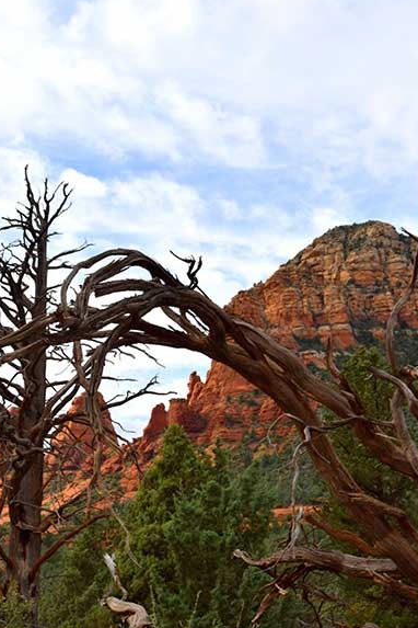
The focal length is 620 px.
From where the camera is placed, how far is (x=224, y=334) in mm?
4153

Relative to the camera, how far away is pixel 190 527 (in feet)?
39.1

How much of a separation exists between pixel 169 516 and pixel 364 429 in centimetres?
1082

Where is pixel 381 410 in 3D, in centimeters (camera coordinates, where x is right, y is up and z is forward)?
(355, -199, 1267)

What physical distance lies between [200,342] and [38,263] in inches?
225

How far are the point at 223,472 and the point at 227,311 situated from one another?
10095 mm

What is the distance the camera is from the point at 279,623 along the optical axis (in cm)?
1115

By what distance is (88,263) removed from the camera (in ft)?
11.8

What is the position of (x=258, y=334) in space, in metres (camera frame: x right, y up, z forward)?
(0.34, -0.15, 4.29)

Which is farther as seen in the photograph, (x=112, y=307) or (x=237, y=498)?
(x=237, y=498)

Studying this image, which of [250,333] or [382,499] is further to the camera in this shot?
[382,499]

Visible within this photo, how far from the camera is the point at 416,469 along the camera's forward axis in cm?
437

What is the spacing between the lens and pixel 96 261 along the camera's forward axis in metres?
3.70

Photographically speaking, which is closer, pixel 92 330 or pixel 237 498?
pixel 92 330

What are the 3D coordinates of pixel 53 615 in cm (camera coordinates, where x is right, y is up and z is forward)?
(-386, -746, 1532)

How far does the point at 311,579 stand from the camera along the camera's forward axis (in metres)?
16.7

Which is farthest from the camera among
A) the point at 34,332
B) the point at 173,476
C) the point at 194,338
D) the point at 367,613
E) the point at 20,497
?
the point at 173,476

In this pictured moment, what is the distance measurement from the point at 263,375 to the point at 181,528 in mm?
8614

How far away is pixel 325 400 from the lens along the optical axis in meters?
4.35

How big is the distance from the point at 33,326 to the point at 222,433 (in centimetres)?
7578

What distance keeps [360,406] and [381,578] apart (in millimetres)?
1255

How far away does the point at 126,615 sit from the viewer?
7348 mm

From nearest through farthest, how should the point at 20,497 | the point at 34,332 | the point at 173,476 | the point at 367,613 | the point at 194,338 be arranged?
the point at 34,332
the point at 194,338
the point at 20,497
the point at 367,613
the point at 173,476
